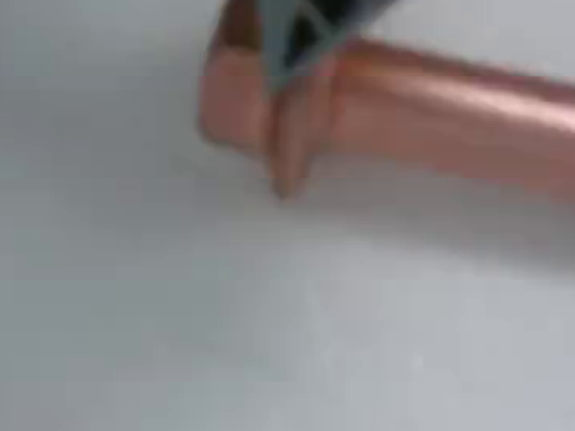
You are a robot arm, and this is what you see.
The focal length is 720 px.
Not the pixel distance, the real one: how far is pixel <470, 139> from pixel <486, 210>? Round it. approximately 3 cm
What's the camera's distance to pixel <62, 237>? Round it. approximately 16 cm
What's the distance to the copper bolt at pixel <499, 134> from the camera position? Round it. approximately 14 cm
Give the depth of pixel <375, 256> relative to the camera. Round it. approximately 16 cm
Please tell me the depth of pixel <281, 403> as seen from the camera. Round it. approximately 16 cm
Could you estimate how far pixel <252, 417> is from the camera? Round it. approximately 16 cm
